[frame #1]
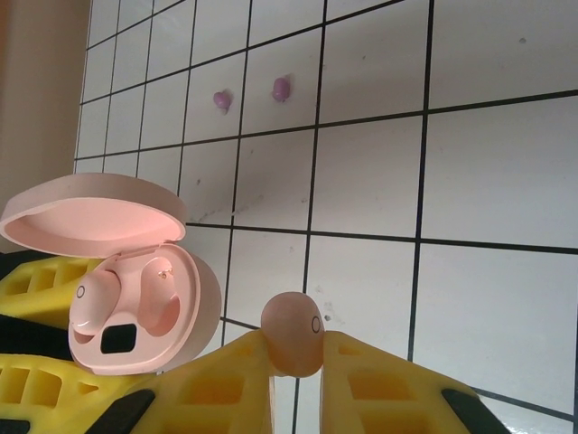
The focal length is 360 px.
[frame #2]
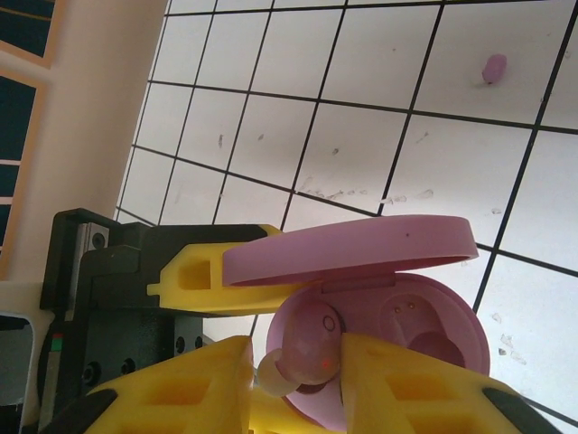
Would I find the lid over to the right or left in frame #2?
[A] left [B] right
[B]
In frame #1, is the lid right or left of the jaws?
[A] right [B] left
[B]
